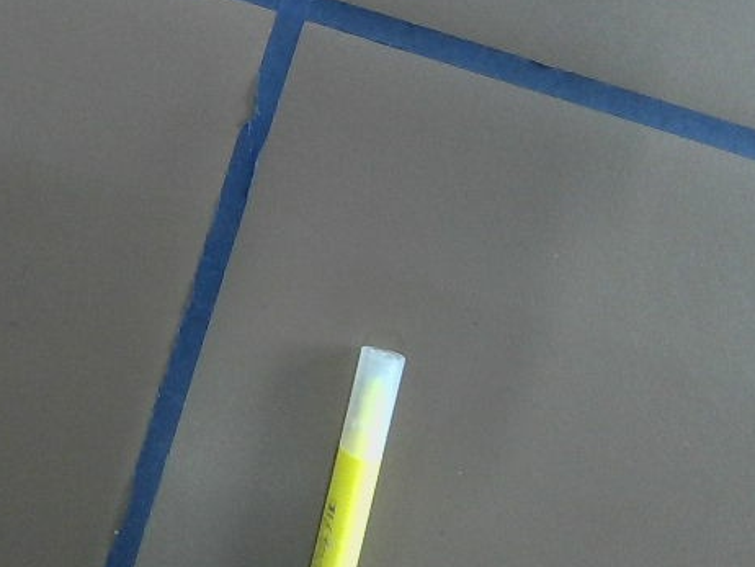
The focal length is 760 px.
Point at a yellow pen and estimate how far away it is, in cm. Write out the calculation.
Pixel: (375, 391)
Edge pixels: (336, 462), (377, 471)
Apparent size = sqrt((377 - 336)^2 + (471 - 462)^2) = 42 px
Actual size ≈ 1.5 cm
Depth = focal length * actual size / apparent size = 760 * 1.5 / 42 = 27.1 cm
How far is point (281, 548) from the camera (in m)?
0.27
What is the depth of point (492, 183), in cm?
26.9
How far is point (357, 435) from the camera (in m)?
0.27
